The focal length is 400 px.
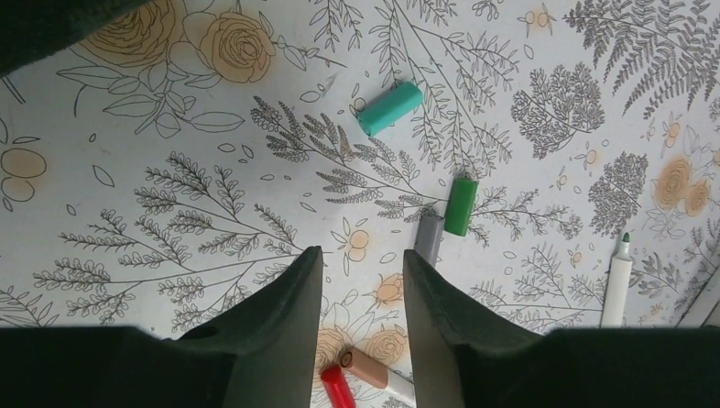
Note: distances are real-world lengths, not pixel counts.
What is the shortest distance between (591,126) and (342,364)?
0.684 ft

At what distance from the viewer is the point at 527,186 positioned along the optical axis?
23.5 cm

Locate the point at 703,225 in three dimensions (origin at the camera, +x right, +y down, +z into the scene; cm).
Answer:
(29.1, 1.8, 32.1)

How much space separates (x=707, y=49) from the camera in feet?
0.854

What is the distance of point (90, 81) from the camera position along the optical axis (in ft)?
0.472

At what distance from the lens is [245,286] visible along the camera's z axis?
0.188 metres

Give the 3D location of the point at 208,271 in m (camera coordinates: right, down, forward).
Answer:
(-0.069, 0.031, 0.180)

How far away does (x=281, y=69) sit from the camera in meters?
0.166

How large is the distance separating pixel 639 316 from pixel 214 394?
383 millimetres

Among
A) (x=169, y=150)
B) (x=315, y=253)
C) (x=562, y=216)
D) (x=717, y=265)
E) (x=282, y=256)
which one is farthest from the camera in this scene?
(x=717, y=265)

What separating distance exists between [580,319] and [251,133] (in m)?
0.276

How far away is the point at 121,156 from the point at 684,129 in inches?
13.83

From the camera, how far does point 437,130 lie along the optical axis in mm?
202

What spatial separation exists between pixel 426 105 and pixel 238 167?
0.095m

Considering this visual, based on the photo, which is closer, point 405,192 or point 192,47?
point 192,47

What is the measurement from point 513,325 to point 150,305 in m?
0.157

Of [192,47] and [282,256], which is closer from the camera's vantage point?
[192,47]

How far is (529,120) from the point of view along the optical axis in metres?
0.221

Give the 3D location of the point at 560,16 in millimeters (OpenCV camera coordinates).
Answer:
(108, -101, 209)

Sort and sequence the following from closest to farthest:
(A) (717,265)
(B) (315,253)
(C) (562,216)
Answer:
(B) (315,253) < (C) (562,216) < (A) (717,265)

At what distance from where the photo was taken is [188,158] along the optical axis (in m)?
0.163

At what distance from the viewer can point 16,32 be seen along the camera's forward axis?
84 millimetres

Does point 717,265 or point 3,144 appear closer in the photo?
point 3,144
